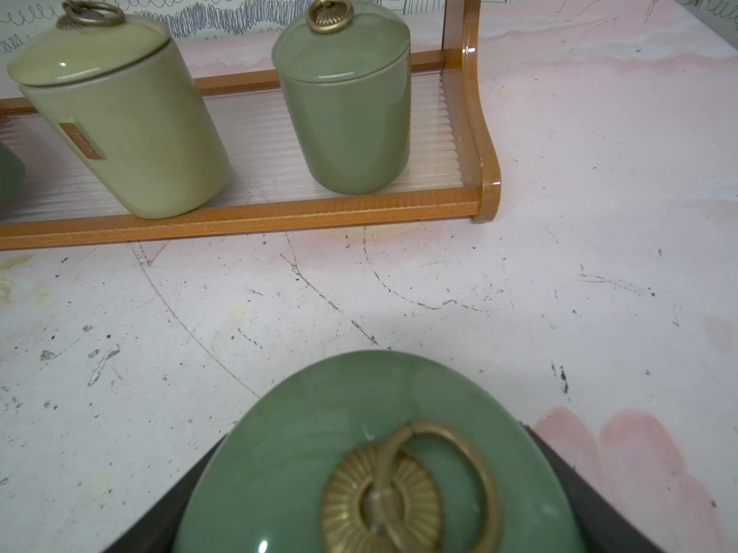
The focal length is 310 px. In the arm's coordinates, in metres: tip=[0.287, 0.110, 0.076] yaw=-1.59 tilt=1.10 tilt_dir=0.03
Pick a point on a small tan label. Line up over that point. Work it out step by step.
Small tan label: at (68, 127)
Spot straight below the gripper: (388, 470)
Offset right in the picture: about -0.158 m
Offset up in the picture: about 0.134 m
Picture right, in the arm's axes = (cos(yaw), sin(yaw)) = (cos(-1.59), sin(-1.59)) = (-0.019, -1.000)
Picture up, in the arm's axes = (-sin(yaw), cos(yaw)) = (1.000, -0.019)
Move = offset right * picture right + offset up * picture up = -0.158 * (-0.019, -1.000) + 0.134 * (1.000, -0.019) = (0.137, 0.155) m
Target = tip + move = (0.287, 0.110) + (0.137, 0.155) = (0.424, 0.265) m
Distance to move = sqrt(0.137^2 + 0.155^2) = 0.207 m
Lined up already (within 0.02 m)? 0.207 >= 0.02, so no
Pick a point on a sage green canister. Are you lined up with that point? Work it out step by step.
Sage green canister: at (342, 52)
Spot straight below the gripper: (388, 470)
Offset right in the picture: about -0.012 m
Offset up in the picture: about 0.148 m
Picture right, in the arm's axes = (cos(yaw), sin(yaw)) = (cos(-1.59), sin(-1.59)) = (-0.019, -1.000)
Picture up, in the arm's axes = (-sin(yaw), cos(yaw)) = (1.000, -0.019)
Move = offset right * picture right + offset up * picture up = -0.012 * (-0.019, -1.000) + 0.148 * (1.000, -0.019) = (0.148, 0.009) m
Target = tip + move = (0.287, 0.110) + (0.148, 0.009) = (0.435, 0.119) m
Distance to move = sqrt(0.148^2 + 0.009^2) = 0.148 m
Lined up (within 0.02 m)? 0.148 >= 0.02, so no
